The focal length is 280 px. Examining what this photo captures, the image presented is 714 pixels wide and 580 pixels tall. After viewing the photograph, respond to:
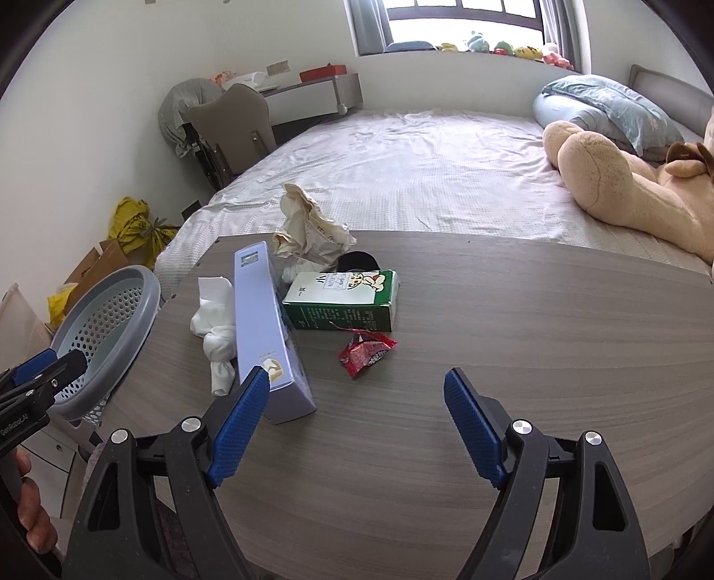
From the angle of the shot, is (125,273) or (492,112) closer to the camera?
(125,273)

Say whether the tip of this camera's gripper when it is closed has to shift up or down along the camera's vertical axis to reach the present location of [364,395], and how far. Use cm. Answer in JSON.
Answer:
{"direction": "down", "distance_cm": 2.6}

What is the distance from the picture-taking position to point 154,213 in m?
1.211

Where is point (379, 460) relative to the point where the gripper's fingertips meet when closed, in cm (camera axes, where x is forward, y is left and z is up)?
(0.9, -1.1, -5.7)

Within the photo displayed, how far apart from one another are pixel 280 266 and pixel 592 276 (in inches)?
12.34

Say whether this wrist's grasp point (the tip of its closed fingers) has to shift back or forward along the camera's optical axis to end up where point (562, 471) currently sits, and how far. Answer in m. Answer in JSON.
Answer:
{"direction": "back", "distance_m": 0.075}

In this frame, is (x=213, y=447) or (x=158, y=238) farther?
(x=158, y=238)

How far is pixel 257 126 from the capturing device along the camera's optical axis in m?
1.030

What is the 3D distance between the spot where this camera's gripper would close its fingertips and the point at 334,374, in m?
0.059

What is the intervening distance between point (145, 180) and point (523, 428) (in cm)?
176.3

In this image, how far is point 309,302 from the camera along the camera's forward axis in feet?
0.633

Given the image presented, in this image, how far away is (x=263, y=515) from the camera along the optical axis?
119 millimetres

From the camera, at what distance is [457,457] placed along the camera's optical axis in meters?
0.130

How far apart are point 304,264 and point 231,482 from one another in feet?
0.608

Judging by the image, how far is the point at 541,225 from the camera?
0.406 m

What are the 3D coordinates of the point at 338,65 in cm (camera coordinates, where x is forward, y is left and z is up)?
(113.1, 10.7, 131.6)

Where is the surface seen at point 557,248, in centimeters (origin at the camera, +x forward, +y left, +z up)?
(22.9, -21.0, 5.3)

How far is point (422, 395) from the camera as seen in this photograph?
0.162m

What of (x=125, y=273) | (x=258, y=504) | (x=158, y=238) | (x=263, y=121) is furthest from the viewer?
(x=158, y=238)

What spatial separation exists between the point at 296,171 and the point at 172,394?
0.740 m

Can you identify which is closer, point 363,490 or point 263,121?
point 363,490

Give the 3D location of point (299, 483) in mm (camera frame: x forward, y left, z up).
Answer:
(133, 34, -110)

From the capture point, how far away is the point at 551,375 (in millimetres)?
148

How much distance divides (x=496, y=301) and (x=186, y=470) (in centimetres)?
22.0

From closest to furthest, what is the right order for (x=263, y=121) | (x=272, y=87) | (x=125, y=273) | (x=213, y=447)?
(x=213, y=447)
(x=125, y=273)
(x=263, y=121)
(x=272, y=87)

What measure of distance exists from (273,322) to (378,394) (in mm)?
80

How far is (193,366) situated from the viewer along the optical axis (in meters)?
0.206
